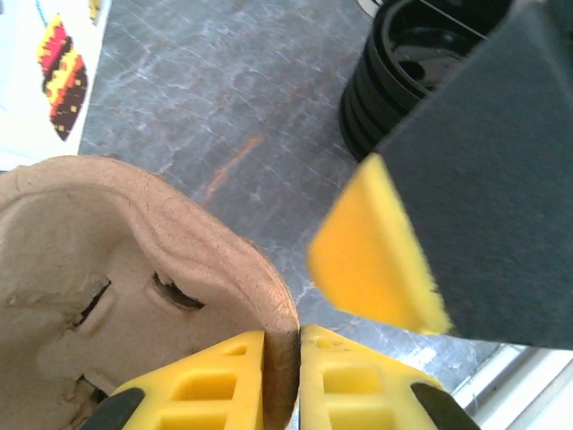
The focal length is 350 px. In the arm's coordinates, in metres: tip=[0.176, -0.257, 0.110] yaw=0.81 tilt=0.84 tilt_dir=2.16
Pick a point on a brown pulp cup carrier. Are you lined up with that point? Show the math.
Brown pulp cup carrier: pixel (96, 232)
Going straight down, the gripper lands at: (286, 346)
Error right in the picture ≈ -0.056 m
Error up in the picture ≈ 0.032 m
Picture right, in the arm's axes = (cos(yaw), sin(yaw)) = (cos(0.81), sin(0.81)) = (0.689, 0.724)
Picture up, in the arm's axes = (-sin(yaw), cos(yaw)) = (-0.724, 0.689)
Move = error right · picture right + error up · picture up = -0.056 · (0.689, 0.724) + 0.032 · (-0.724, 0.689) = (-0.062, -0.018) m
Target = tip + move = (0.176, -0.257) + (-0.062, -0.018) = (0.114, -0.275) m
Length of the move = √((-0.062)² + (-0.018)²) = 0.065 m
Lined up (within 0.02 m)? 0.065 ≥ 0.02, so no
